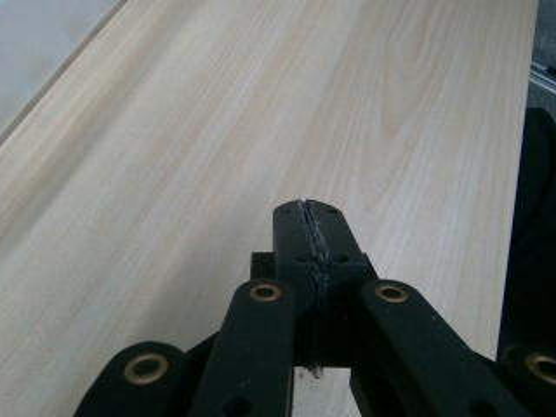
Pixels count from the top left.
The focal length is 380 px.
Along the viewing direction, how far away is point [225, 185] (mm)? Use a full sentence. The distance from the camera to point [225, 185] is 158 millimeters.
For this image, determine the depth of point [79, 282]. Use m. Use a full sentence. In camera coordinates, point [79, 282] has a depth of 0.132 meters.
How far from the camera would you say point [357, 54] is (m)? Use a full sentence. The z-distance from the camera to point [357, 54] is 0.202 meters.
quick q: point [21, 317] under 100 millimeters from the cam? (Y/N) N
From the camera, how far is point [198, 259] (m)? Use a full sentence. The depth of point [198, 259] is 0.143 meters.
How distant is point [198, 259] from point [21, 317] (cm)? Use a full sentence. A string stretched from point [21, 317] to point [198, 259] would measure 6.2 centimeters.
